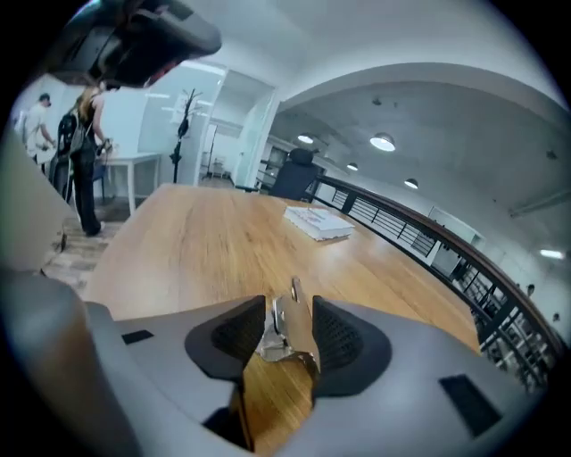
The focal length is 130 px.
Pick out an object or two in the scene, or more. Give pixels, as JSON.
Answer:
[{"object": "metal clip", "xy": [293, 330]}]

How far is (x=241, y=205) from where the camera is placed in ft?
1.52

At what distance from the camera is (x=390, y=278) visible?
326mm

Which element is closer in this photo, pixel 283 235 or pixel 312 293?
pixel 312 293

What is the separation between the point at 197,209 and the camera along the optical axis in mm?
336

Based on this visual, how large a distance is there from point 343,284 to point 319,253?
10.4 centimetres

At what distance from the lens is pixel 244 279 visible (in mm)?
191

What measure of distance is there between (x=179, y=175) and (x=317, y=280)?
310.2cm

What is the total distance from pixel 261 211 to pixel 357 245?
37.7 cm

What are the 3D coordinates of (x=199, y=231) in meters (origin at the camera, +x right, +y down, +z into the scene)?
(-0.186, 0.002, 0.253)

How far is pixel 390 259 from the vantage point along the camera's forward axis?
0.46 meters

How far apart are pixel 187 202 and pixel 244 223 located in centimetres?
20.3

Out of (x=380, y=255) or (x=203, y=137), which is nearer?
(x=380, y=255)

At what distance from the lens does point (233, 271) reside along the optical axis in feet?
0.65

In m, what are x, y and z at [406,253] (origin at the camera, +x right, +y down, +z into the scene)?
(0.744, 0.143, 0.699)

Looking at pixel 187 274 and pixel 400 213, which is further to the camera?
pixel 400 213

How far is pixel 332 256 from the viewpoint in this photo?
0.34 metres

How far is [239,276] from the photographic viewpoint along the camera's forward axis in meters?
0.19
